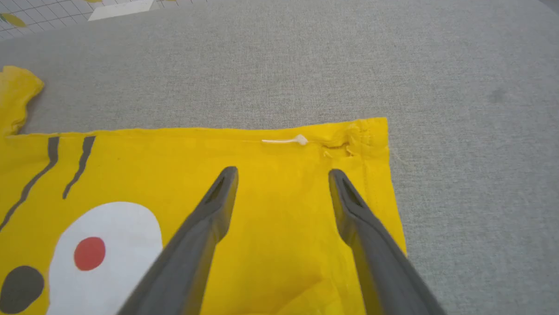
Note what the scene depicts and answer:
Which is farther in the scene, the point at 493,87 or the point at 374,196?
the point at 493,87

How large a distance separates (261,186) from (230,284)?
5.9 cm

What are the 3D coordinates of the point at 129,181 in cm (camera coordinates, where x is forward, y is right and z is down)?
(16.1, -10.7, 1.7)

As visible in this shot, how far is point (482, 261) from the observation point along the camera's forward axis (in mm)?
130

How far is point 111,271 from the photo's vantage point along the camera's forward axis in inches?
5.49

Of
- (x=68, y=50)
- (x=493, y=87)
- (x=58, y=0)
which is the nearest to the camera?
(x=493, y=87)

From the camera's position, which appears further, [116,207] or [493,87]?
[493,87]

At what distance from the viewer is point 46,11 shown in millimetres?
709

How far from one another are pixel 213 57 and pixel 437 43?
0.21 m

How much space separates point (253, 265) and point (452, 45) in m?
0.25

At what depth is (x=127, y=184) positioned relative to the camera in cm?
16.1

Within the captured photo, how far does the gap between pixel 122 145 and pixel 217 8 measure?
0.637 ft

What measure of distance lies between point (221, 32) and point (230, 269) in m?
0.23

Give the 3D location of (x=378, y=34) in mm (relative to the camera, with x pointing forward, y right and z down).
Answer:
(216, 94, -117)

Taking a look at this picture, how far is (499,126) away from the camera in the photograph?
0.17 m

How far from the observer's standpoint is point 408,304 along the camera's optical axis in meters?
0.05

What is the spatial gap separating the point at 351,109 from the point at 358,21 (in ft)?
0.38

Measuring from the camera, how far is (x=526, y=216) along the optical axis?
0.456 ft

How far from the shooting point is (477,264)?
13.0cm

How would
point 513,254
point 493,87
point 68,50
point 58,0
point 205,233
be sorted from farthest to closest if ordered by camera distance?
point 58,0 > point 68,50 > point 493,87 > point 513,254 > point 205,233

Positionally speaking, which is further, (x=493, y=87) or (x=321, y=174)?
(x=493, y=87)

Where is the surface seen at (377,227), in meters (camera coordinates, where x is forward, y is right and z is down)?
(0.077, 0.032, 0.023)

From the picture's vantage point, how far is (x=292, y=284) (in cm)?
12.7
